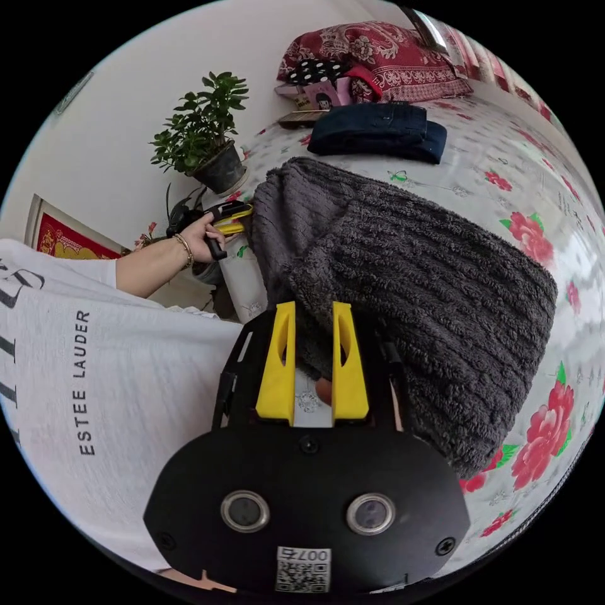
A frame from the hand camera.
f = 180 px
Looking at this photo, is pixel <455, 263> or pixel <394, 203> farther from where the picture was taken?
Pixel <394, 203>
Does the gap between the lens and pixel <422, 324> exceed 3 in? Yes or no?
Yes
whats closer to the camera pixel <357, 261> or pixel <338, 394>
Pixel <338, 394>
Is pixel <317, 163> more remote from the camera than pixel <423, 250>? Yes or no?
Yes
